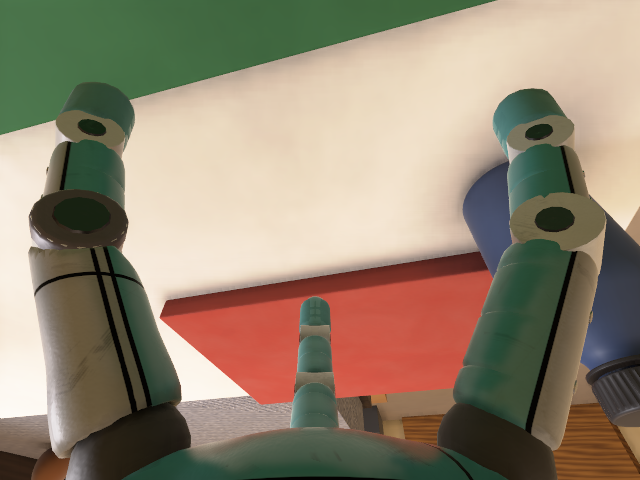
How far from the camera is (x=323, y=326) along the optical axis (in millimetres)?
148

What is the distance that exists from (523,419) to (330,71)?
141 mm

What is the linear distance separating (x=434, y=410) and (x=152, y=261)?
10.238 ft

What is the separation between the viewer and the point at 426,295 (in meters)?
0.232

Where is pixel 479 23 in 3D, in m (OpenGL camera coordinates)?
(0.064, 0.087, -0.128)

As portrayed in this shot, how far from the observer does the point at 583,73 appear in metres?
0.141

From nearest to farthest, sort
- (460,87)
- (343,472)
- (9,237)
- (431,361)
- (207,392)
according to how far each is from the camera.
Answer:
(343,472)
(460,87)
(9,237)
(431,361)
(207,392)

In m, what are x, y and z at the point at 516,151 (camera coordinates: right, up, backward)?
(0.048, 0.021, -0.077)

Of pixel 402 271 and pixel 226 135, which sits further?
pixel 402 271

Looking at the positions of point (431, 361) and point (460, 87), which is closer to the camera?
point (460, 87)

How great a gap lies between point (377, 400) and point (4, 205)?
8.191 feet

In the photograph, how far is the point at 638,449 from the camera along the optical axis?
2.409m

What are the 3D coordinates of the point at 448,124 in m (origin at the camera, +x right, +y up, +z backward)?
(0.064, 0.058, -0.158)

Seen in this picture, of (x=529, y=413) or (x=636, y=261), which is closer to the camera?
(x=529, y=413)

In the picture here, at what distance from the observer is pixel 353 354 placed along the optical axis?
0.302 m

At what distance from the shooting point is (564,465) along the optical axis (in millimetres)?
2395

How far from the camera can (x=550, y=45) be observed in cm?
13.3

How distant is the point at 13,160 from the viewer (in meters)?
0.172

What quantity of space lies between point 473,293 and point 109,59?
0.811 ft

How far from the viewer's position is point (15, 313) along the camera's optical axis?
0.930 ft

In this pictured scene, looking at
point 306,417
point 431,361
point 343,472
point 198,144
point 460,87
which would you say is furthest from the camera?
point 431,361

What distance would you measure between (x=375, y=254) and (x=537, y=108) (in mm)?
154

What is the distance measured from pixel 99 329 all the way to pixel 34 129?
0.560 ft
